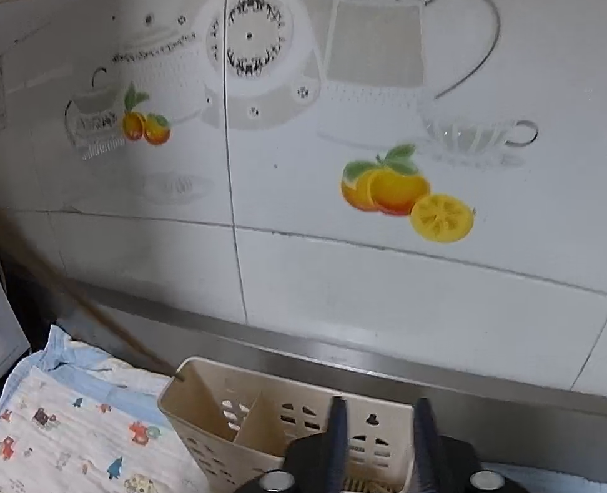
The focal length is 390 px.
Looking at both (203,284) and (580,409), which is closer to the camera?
(580,409)

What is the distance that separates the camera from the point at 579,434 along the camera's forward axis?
26.3 cm

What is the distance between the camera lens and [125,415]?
0.413 metres

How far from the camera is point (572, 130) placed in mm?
198

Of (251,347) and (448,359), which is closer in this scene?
(448,359)

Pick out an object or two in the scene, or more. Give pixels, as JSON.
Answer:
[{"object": "printed cloth", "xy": [52, 488]}]

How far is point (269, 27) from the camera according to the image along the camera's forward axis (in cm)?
25.0

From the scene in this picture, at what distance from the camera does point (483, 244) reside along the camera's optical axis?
0.851 feet

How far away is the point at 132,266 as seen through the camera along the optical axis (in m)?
0.427

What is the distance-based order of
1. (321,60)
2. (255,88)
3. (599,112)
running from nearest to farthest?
(599,112) → (321,60) → (255,88)

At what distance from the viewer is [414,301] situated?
11.95 inches

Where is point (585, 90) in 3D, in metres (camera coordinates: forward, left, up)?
(0.183, -0.170, 0.111)

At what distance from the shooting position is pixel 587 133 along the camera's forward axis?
194 millimetres

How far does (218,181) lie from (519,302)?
268 mm

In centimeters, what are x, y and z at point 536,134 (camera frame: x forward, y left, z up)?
(21.1, -14.6, 8.0)

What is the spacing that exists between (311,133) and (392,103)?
6.3 centimetres

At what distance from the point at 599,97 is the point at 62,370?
27.30 inches

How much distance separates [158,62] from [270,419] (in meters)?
0.326
